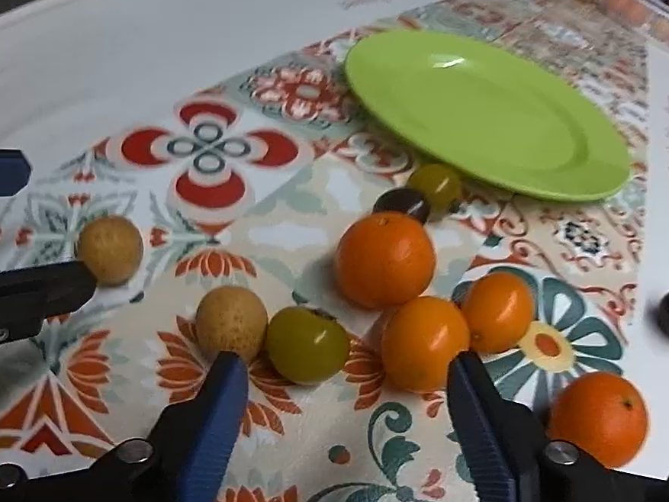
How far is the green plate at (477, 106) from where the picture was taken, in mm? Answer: 330
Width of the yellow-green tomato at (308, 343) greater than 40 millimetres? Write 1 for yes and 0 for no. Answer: 0
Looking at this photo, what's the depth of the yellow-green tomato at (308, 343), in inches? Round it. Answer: 6
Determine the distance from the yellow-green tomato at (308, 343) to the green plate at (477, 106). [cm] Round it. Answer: 25
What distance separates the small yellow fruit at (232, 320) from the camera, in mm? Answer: 150
